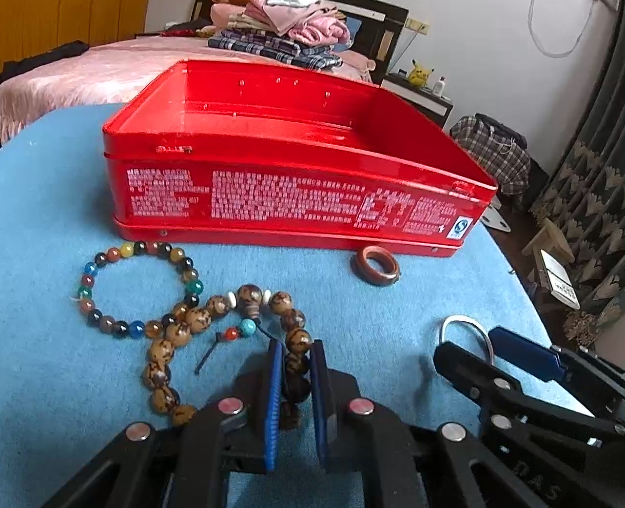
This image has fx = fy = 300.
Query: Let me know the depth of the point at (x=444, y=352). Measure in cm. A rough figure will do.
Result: 13
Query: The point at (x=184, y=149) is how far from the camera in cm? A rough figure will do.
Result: 12
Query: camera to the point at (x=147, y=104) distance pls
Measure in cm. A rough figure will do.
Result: 17
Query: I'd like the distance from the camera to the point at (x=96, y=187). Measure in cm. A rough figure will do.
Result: 18
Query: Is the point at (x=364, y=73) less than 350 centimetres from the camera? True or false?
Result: True.
